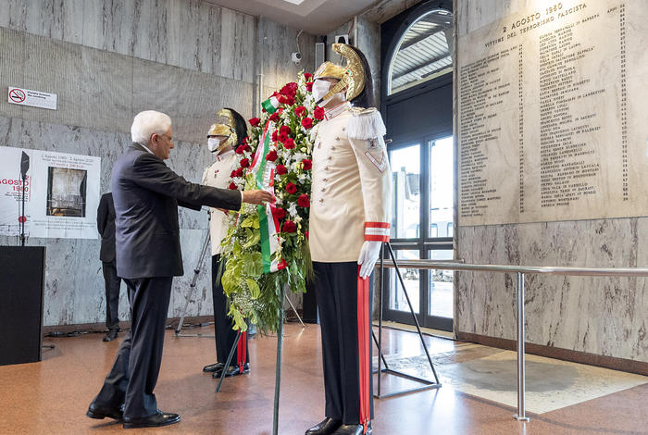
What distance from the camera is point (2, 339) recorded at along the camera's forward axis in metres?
4.18

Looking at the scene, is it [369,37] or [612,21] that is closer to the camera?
[612,21]

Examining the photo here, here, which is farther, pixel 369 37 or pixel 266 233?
pixel 369 37

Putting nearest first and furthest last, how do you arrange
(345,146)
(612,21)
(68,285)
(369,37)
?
(345,146) → (612,21) → (68,285) → (369,37)

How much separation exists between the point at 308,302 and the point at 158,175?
4377mm

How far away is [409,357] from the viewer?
4484 millimetres

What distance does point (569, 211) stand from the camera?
4383 millimetres

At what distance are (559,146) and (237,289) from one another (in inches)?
129

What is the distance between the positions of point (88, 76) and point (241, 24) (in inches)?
91.3

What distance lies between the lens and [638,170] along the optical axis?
3.93 m

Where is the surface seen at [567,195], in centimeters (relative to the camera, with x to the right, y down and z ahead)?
(215, -19, 441)

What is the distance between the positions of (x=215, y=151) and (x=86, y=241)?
293cm

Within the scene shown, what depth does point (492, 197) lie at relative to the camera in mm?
5074

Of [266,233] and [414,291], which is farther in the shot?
[414,291]

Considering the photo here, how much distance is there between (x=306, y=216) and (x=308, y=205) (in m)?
0.10

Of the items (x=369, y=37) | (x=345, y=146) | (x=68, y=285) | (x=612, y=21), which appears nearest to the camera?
(x=345, y=146)

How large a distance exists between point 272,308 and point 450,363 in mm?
2192

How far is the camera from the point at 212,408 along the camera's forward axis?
2.96 metres

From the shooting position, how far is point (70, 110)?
5988 millimetres

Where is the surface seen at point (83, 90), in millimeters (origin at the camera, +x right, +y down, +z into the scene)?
(-2915, -1544, 6074)

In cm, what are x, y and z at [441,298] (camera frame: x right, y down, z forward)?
(148, 102, 632)

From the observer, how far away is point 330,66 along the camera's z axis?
2.47m

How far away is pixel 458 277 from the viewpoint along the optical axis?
5.45m
